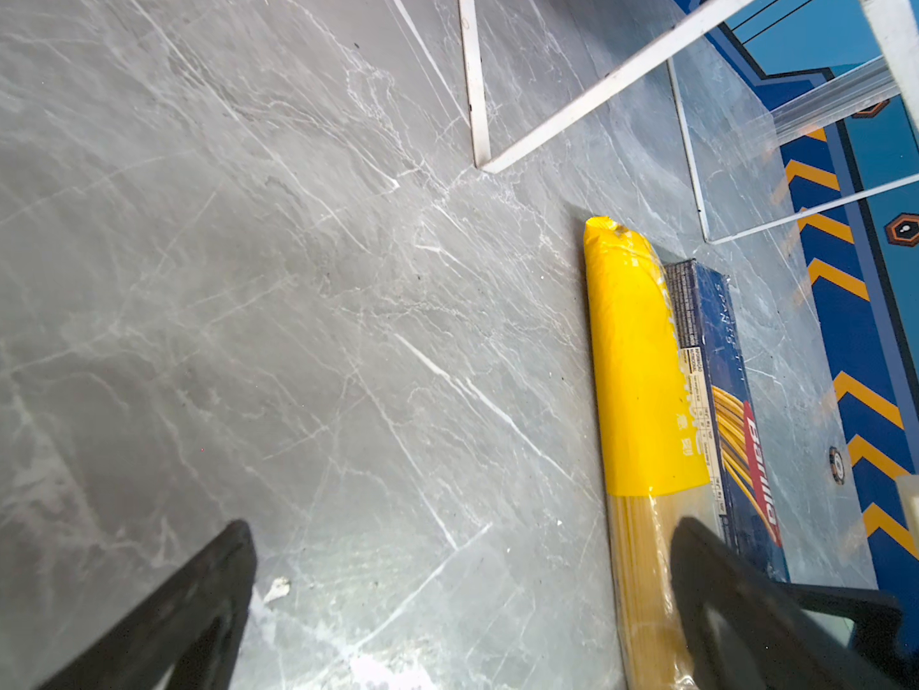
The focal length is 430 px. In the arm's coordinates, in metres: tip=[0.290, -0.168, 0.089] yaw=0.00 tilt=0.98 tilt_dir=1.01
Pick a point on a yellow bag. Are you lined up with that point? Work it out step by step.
Yellow bag: pixel (637, 374)
Going straight down, the gripper lands at: (324, 511)
Offset right in the picture ≈ 0.163 m
Offset up in the picture ≈ 0.057 m
Picture right, in the arm's axes = (cos(yaw), sin(yaw)) = (cos(0.00), sin(0.00)) = (1.000, 0.000)
Picture up, in the arm's axes = (-sin(yaw), cos(yaw)) = (0.000, 1.000)
Move = offset right × picture right + offset up × picture up = 0.163 × (1.000, 0.000) + 0.057 × (0.000, 1.000) = (0.163, 0.057) m
Goal = tip + move = (0.290, -0.168) + (0.163, 0.057) = (0.453, -0.111) m
Length of the move = √(0.163² + 0.057²) = 0.173 m
Lined up (within 0.02 m)? 0.173 ≥ 0.02, so no
